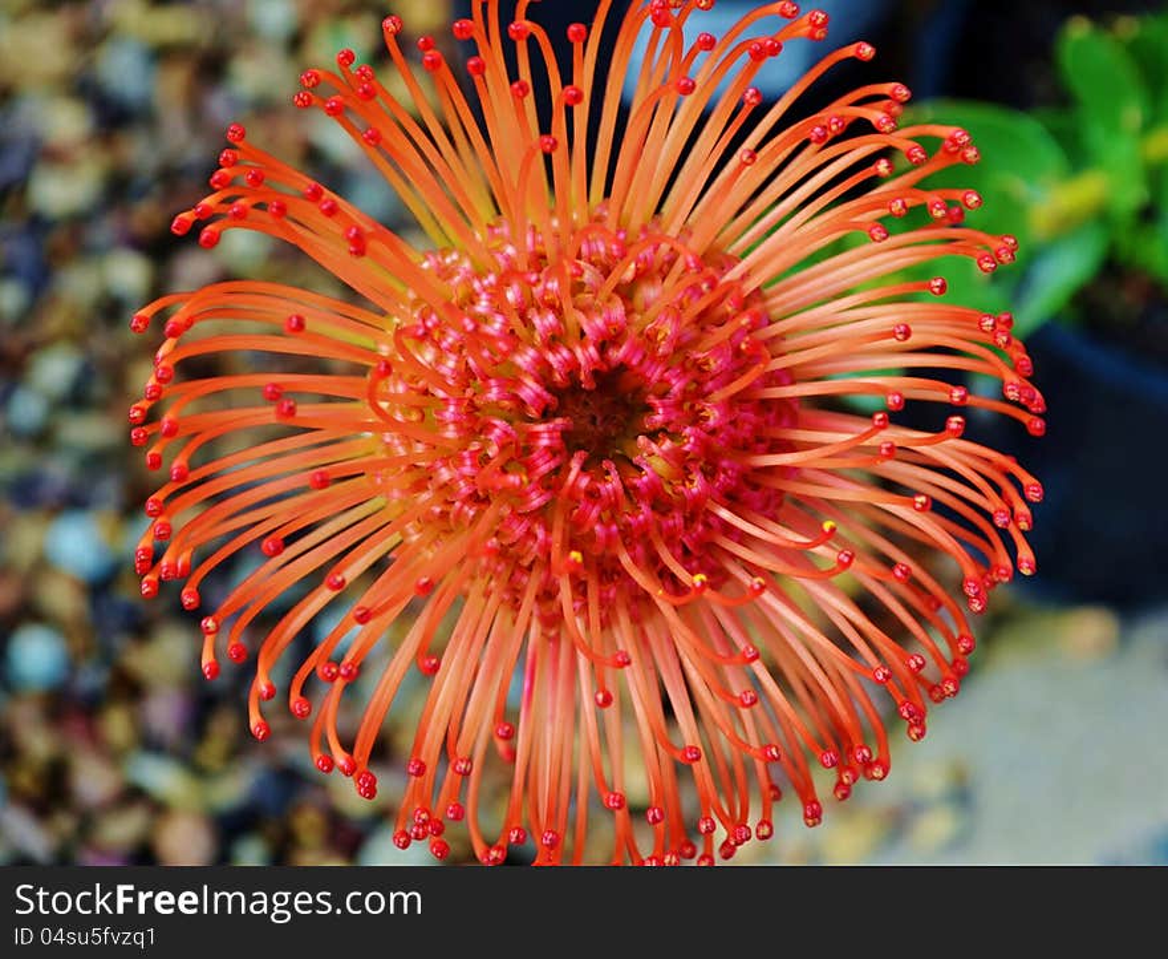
### depth from camera for the blue stone seen at [78, 546]
Measure in meters.
Approximately 0.354 m.

### In this picture, how far from the camera is the flower center seen at [589, 409] (meters)?
Approximately 0.248 m.

### Depth comparison between the spot at pixel [718, 380] and the pebble seen at [162, 777]: which is farther?
The pebble seen at [162, 777].

### distance from camera to the spot at pixel [1112, 694] (meters)?
Approximately 0.370 m.

### From the camera, how far is the spot at pixel [0, 43] (meters)?
Approximately 0.378 m.

